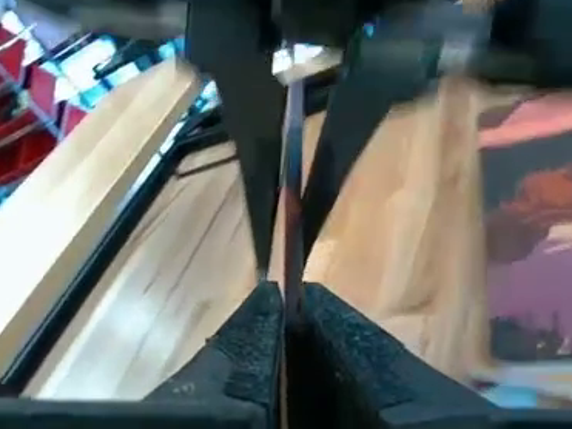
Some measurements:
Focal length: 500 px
Which of point (73,218) and point (295,280) is at the greater distance from the camera?
point (73,218)
Check: point (119,247) nearer than 0.3 m to camera?
no
If you measured from the camera, would point (312,303) or point (154,314) be closer?
point (312,303)
